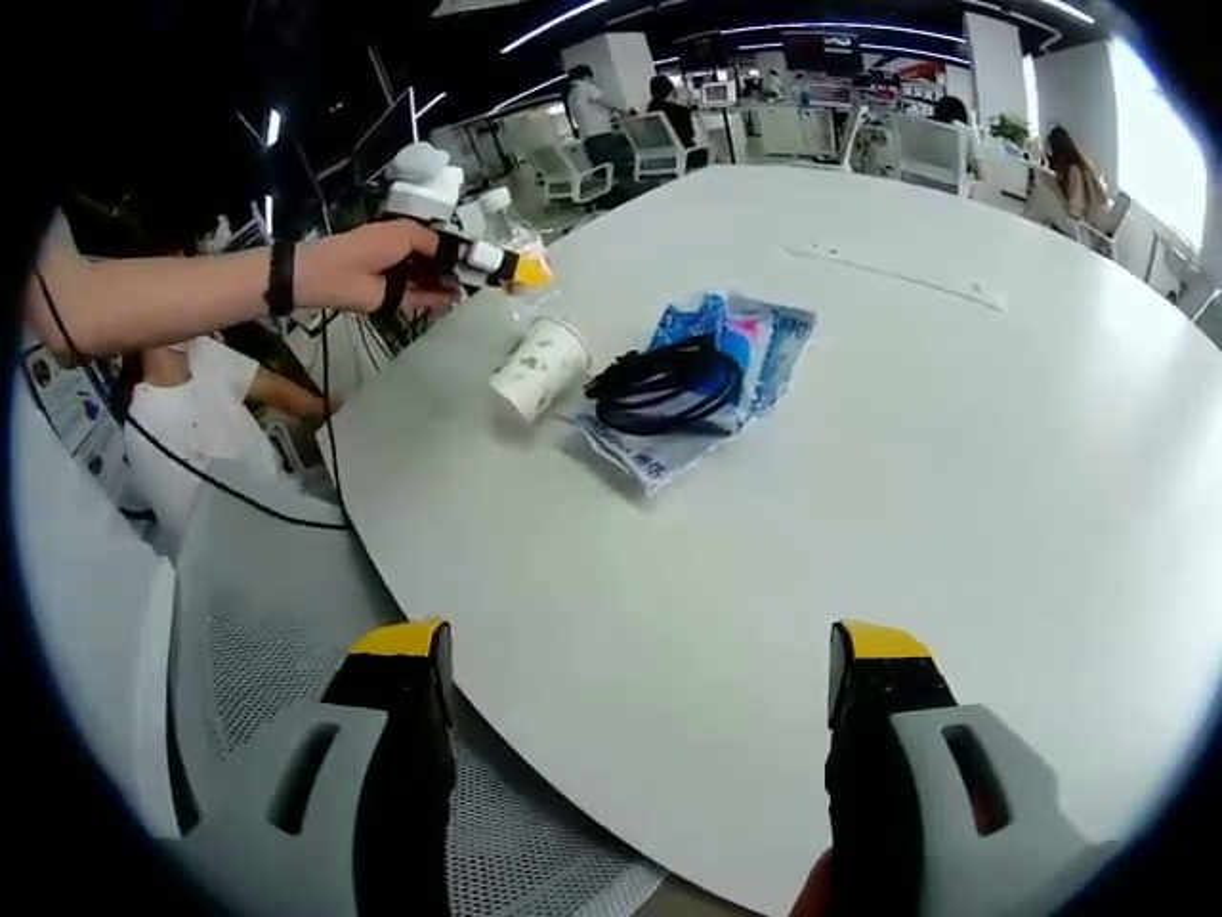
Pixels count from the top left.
- width of the cup in scene (cm): 5.3
- the cup depth (from camera) (cm): 31.8
